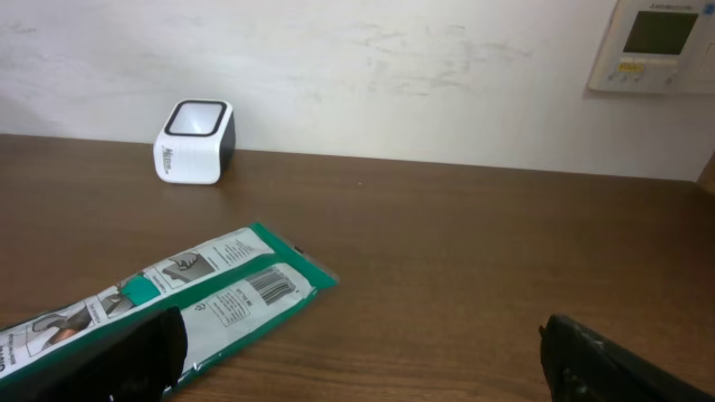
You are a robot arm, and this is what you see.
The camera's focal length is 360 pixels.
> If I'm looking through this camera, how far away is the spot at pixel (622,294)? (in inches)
14.3
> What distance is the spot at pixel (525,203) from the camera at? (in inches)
20.4
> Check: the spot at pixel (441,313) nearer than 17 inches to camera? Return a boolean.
True
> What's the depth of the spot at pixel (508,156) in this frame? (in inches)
24.2
